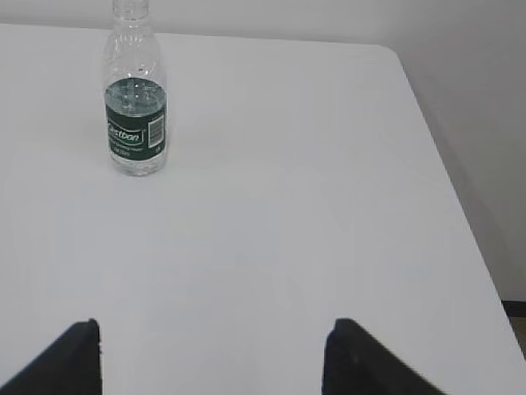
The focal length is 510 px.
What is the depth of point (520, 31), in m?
0.680
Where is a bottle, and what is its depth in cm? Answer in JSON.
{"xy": [135, 99], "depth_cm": 44.3}
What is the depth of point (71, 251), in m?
0.452
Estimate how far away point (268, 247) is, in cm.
47.2
